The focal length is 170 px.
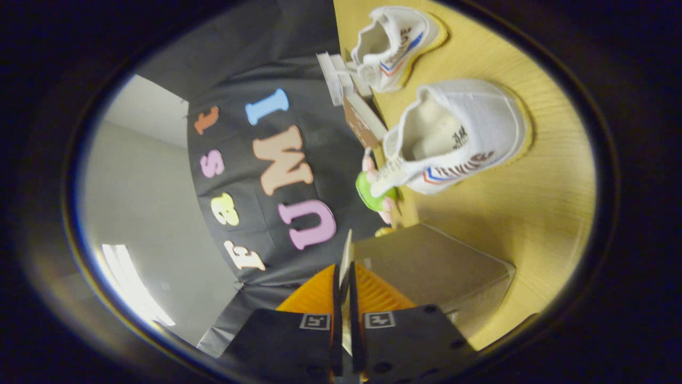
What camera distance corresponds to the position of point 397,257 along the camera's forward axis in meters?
0.21

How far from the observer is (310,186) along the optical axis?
0.96 meters

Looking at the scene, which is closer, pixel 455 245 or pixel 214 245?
pixel 455 245

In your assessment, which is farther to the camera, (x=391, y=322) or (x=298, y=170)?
(x=298, y=170)

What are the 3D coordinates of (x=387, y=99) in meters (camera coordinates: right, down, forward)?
(0.094, -0.254, 0.322)

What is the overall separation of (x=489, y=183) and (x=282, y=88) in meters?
1.13

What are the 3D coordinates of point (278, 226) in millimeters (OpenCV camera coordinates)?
(-408, 196, 1019)

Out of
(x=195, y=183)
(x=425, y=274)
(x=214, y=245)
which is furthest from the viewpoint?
(x=214, y=245)

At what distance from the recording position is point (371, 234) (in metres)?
0.97

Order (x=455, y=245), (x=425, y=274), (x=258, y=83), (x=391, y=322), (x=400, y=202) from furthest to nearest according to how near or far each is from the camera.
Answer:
(x=258, y=83) → (x=400, y=202) → (x=455, y=245) → (x=425, y=274) → (x=391, y=322)

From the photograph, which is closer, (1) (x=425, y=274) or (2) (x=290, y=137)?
(1) (x=425, y=274)

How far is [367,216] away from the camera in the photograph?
0.96m

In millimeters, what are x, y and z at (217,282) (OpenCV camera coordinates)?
(-1133, 854, 1067)

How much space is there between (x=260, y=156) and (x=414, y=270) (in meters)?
1.03

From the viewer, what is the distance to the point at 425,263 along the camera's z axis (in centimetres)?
17.6

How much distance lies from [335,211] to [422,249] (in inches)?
30.47

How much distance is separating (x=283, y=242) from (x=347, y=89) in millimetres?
1008

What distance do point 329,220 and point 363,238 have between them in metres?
0.23

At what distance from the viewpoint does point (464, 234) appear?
0.654 feet

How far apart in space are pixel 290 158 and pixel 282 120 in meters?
0.27

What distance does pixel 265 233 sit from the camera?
1.04 metres

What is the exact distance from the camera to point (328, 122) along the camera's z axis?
86.7 centimetres

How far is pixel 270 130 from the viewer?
890 millimetres
